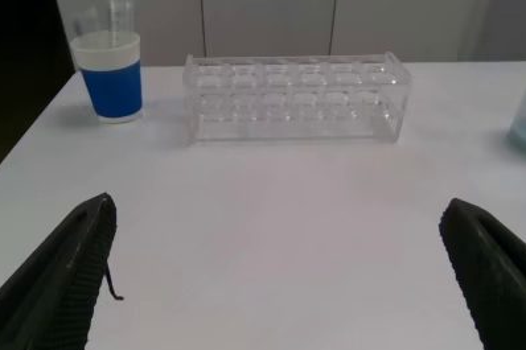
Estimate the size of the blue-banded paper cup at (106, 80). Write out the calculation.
True size ≈ 10.3 cm
Opposite edges: (104, 30), (108, 121)
Size in pixels = √((108 − 104)² + (121 − 30)²) = 91 px
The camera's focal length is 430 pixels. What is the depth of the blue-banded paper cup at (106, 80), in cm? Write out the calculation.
Distance = focal length × true size ÷ size in pixels = 430 × 10.3 ÷ 91 = 48.7 cm
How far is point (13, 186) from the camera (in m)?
0.43
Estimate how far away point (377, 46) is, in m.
1.24
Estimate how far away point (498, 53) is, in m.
1.25
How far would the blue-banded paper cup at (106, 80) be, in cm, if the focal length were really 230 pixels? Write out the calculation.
Distance = focal length × true size ÷ size in pixels = 230 × 10.3 ÷ 91 = 26.0 cm
